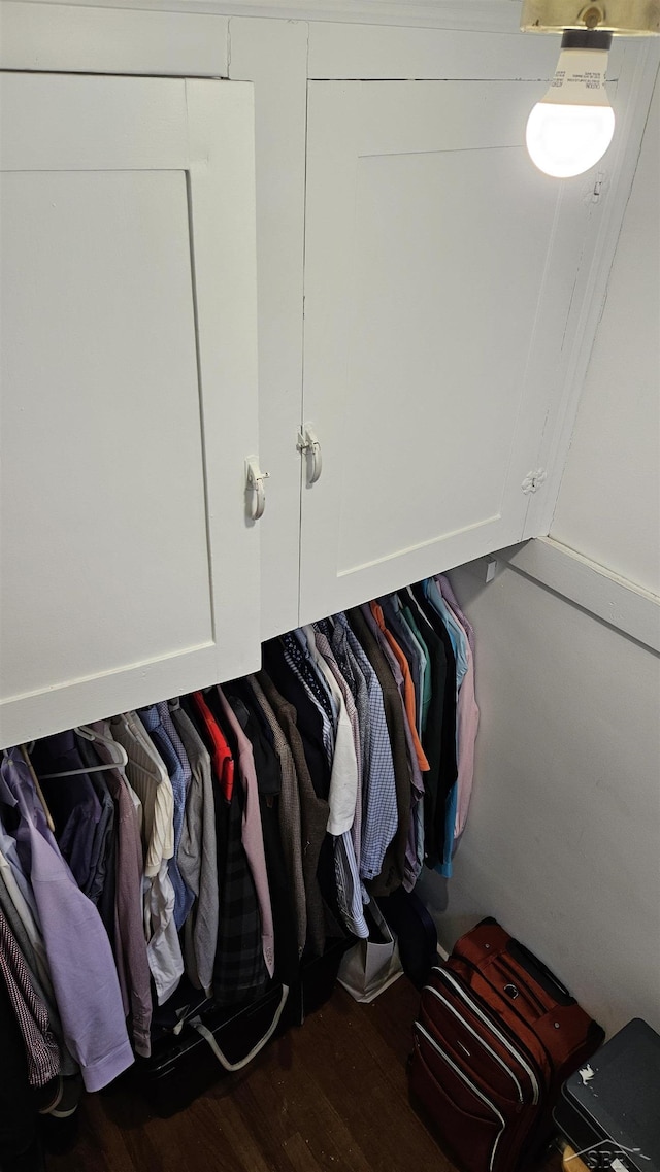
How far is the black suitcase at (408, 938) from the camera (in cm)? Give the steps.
Edges: (392, 892), (426, 982)
True size ≈ 24.6 cm
Size in the image = √((426 − 392)² + (982 − 892)²) = 96 px
Focal length ≈ 850 px
Depth = focal length × true size / size in the image = 850 × 24.6 / 96 = 217.8 cm
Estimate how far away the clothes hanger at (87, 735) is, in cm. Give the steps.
Edges: (40, 775), (126, 765)
True size ≈ 13.4 cm
Size in the image = √((126 − 40)² + (775 − 765)²) = 87 px
Depth = focal length × true size / size in the image = 850 × 13.4 / 87 = 130.9 cm
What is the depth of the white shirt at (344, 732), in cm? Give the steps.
Edges: (310, 626), (335, 837)
True size ≈ 38.4 cm
Size in the image = √((335 − 310)² + (837 − 626)²) = 212 px
Depth = focal length × true size / size in the image = 850 × 38.4 / 212 = 154.0 cm
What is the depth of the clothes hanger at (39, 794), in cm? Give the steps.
Edges: (22, 745), (53, 833)
True size ≈ 14.1 cm
Size in the image = √((53 − 22)² + (833 − 745)²) = 93 px
Depth = focal length × true size / size in the image = 850 × 14.1 / 93 = 128.9 cm
